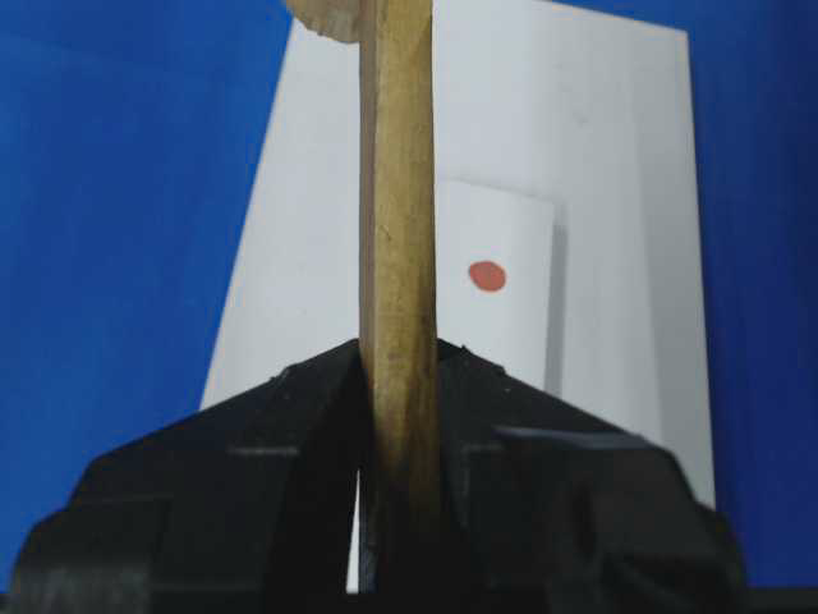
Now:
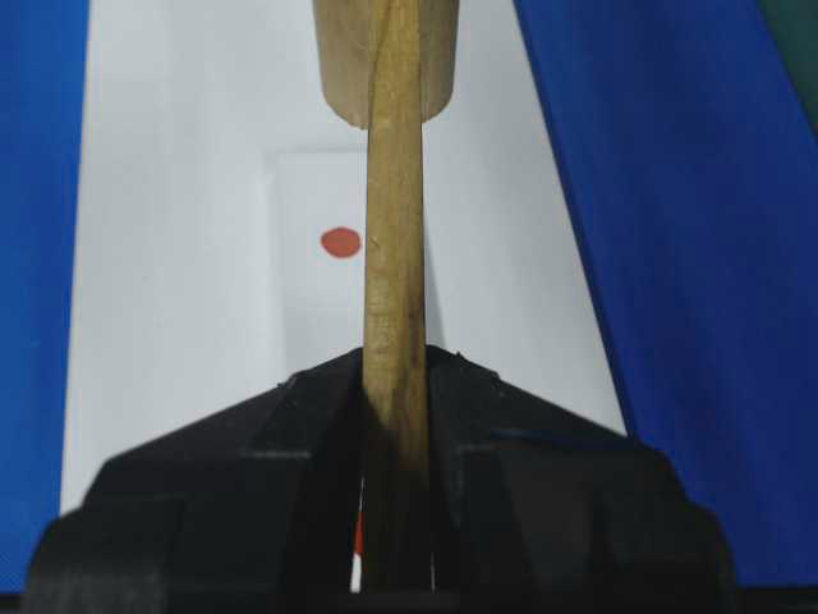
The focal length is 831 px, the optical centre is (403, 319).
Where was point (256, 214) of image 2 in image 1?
hidden
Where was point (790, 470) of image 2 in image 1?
out of view
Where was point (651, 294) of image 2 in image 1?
[757, 366]
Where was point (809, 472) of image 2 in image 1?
out of view
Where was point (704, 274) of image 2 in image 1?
[813, 358]
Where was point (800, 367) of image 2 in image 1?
out of view
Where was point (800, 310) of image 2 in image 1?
out of view
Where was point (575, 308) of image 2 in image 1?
[682, 363]
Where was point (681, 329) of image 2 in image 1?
[780, 406]
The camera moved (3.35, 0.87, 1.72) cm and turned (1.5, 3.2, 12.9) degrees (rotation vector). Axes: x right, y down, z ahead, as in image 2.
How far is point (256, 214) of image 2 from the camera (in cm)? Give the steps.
Match in image 1: hidden, so can't triangulate
Depth ≈ 39.3 cm
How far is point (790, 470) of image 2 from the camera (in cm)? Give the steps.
Match in image 1: out of view, so can't triangulate
Depth ≈ 35.4 cm
